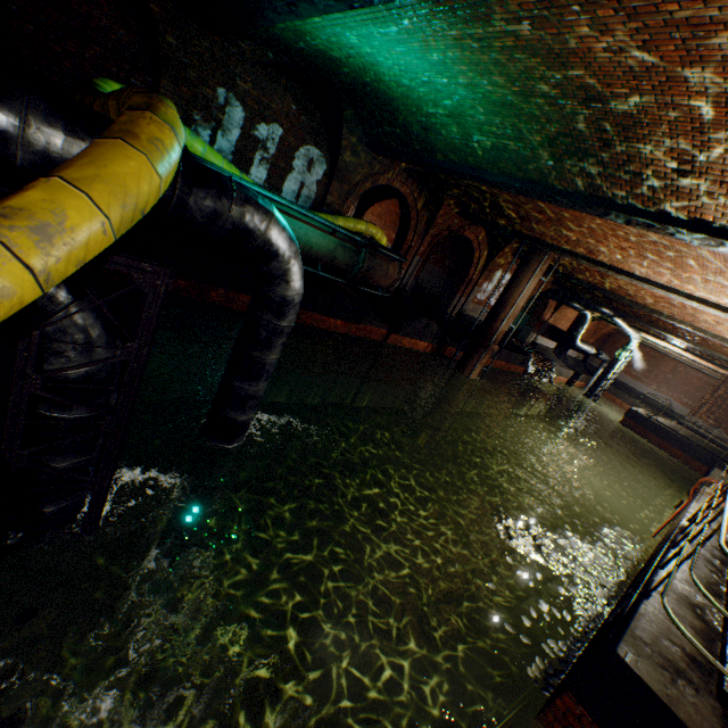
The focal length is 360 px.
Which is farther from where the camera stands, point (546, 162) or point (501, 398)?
point (501, 398)

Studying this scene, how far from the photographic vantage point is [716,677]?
373 cm

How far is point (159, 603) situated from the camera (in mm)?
6309

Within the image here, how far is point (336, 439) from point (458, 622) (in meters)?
6.79

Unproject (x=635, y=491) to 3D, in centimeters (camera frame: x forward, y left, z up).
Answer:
(2314, -1725, -814)

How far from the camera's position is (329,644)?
7441mm

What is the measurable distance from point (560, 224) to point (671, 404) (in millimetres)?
31542

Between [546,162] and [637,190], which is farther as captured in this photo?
[546,162]

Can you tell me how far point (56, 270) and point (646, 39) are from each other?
4.76 meters

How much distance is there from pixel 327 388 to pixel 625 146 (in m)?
11.2

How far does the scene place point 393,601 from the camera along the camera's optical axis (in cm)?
902

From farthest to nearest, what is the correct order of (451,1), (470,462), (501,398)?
1. (501,398)
2. (470,462)
3. (451,1)

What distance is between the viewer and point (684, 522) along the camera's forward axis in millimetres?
7742

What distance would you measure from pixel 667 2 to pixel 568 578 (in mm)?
14818

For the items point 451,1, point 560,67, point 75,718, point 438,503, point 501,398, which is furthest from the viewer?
point 501,398

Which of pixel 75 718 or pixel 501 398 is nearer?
pixel 75 718

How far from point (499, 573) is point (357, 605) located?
548 centimetres

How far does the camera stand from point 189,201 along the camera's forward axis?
332 cm

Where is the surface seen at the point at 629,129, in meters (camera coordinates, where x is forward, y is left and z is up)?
(4.50, -3.28, 2.90)

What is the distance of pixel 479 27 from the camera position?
390 centimetres

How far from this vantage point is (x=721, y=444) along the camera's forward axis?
22328mm

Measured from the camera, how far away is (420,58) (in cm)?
536

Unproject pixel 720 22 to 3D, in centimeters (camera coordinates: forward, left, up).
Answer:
(264, -258, 248)
